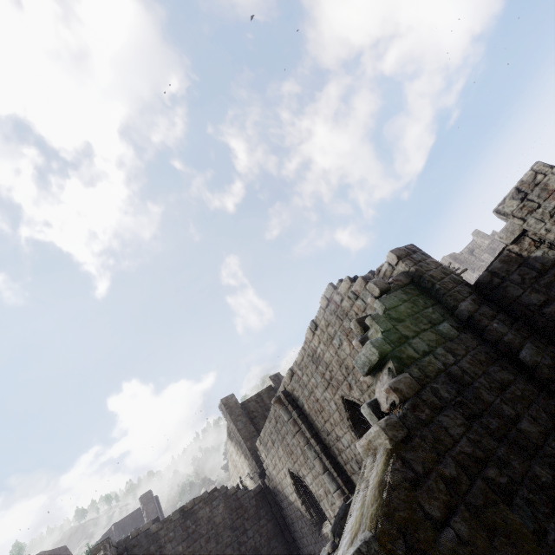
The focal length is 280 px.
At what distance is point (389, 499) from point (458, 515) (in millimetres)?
915

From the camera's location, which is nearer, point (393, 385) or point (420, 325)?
point (393, 385)

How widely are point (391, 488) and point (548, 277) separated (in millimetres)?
6164

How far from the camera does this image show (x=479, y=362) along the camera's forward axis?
226 inches

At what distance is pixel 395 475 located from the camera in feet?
12.3

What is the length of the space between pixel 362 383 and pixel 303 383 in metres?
3.78

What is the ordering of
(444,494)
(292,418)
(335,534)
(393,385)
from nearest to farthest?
(444,494)
(393,385)
(335,534)
(292,418)

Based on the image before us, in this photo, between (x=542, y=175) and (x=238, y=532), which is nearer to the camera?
(x=542, y=175)

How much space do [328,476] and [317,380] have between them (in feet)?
14.1

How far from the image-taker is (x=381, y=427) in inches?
164

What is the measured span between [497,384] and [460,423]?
1528 millimetres

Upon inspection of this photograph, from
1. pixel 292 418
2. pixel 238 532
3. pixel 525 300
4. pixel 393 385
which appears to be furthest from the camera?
pixel 238 532

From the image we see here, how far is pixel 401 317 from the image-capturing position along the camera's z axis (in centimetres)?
629

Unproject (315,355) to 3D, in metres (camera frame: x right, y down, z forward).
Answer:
(1.63, 3.40, 12.02)

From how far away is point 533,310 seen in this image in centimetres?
660

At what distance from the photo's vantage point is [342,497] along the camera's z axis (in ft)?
38.6

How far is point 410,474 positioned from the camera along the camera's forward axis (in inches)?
149

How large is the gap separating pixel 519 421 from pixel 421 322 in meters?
2.32

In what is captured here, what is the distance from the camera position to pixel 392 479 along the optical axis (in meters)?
3.70

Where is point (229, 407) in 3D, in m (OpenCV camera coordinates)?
(-4.04, 10.87, 23.27)

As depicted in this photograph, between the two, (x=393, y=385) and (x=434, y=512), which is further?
(x=393, y=385)

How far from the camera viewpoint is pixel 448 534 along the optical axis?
10.9ft

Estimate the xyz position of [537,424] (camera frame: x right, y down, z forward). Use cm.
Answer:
(460, 260, 491)
